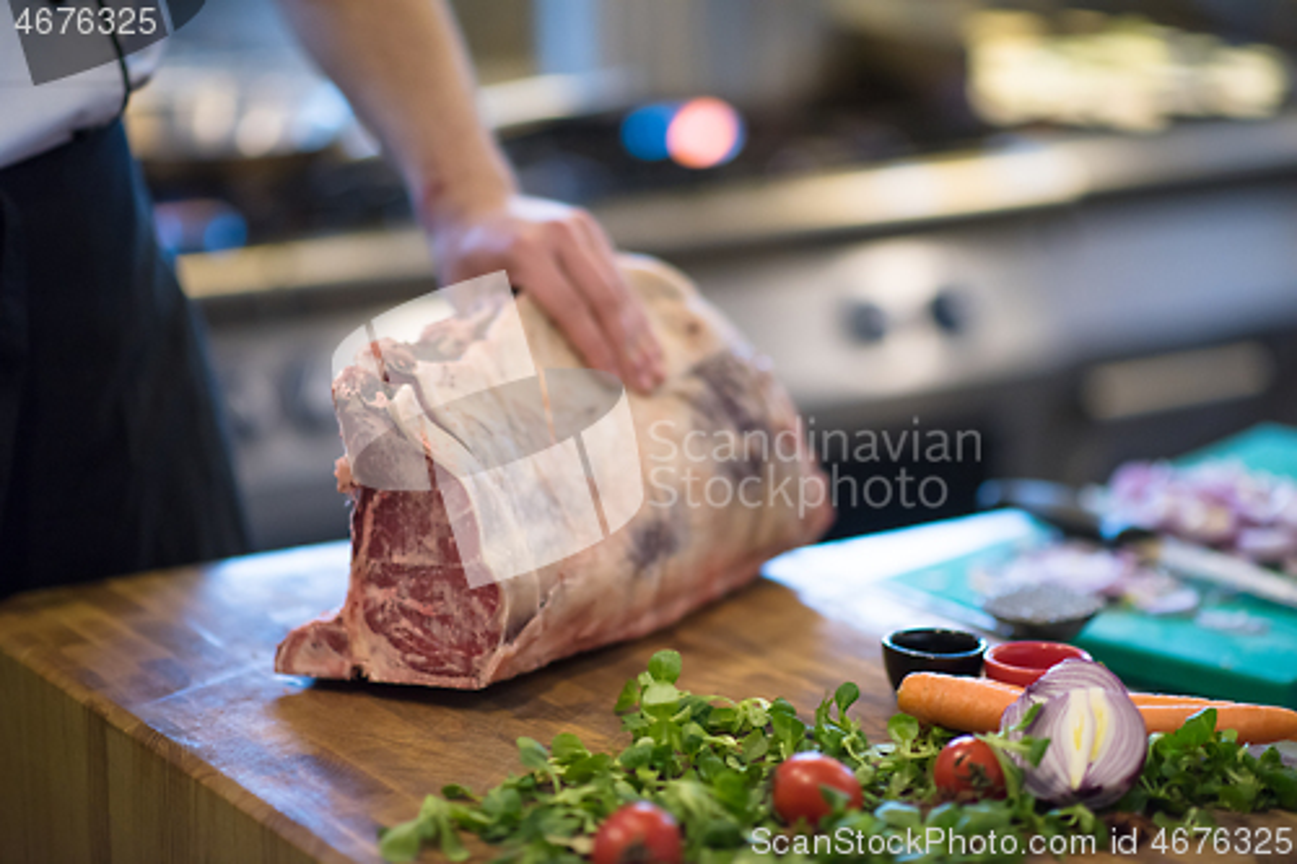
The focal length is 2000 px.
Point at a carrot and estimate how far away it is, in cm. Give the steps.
Pixel: (955, 701)
Edges: (896, 694), (1010, 704)
Apparent size = √((1010 - 896)² + (704 - 694)²) = 114 px
True size ≈ 6.3 cm
Depth = focal length × true size / apparent size = 2000 × 6.3 / 114 = 110.5 cm
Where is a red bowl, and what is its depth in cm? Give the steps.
Pixel: (1028, 660)
Edges: (987, 668), (1085, 652)
Apparent size = √((1085 - 987)² + (668 - 652)²) = 99 px
True size ≈ 5.8 cm
Depth = focal length × true size / apparent size = 2000 × 5.8 / 99 = 117.2 cm
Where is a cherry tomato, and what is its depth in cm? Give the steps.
Pixel: (808, 787)
Edges: (774, 795), (854, 779)
Apparent size = √((854 - 774)² + (795 - 779)²) = 82 px
True size ≈ 4.1 cm
Depth = focal length × true size / apparent size = 2000 × 4.1 / 82 = 100.0 cm
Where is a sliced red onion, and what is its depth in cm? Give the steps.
Pixel: (1080, 735)
Edges: (1059, 665), (1101, 805)
Apparent size = √((1101 - 1059)² + (805 - 665)²) = 146 px
True size ≈ 7.4 cm
Depth = focal length × true size / apparent size = 2000 × 7.4 / 146 = 101.4 cm
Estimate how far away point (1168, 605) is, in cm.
140.9
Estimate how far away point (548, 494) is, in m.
1.203
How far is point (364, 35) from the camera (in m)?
1.387
